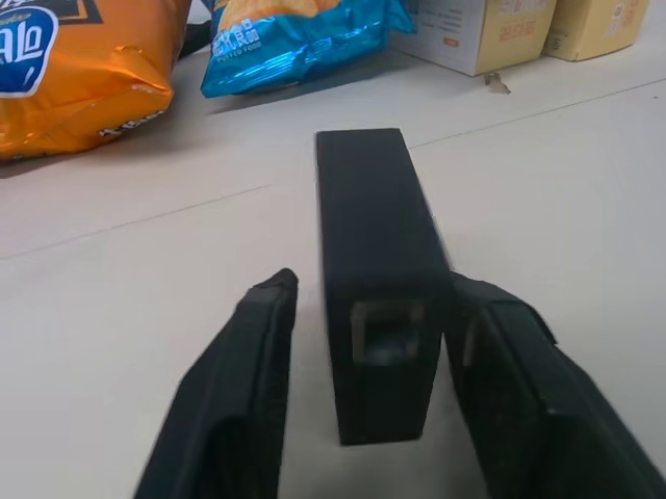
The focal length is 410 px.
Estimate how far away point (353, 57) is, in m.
0.271
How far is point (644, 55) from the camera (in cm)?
28.5
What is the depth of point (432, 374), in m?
0.084
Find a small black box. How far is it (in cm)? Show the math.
Location: (376, 261)
Opposite edges: (324, 289), (453, 280)
Apparent size = sqrt((453 - 324)^2 + (289 - 280)^2) = 129 px
Physical size ≈ 2.3 cm
Distance = focal length * physical size / apparent size = 410 * 2.3 / 129 = 7.3 cm
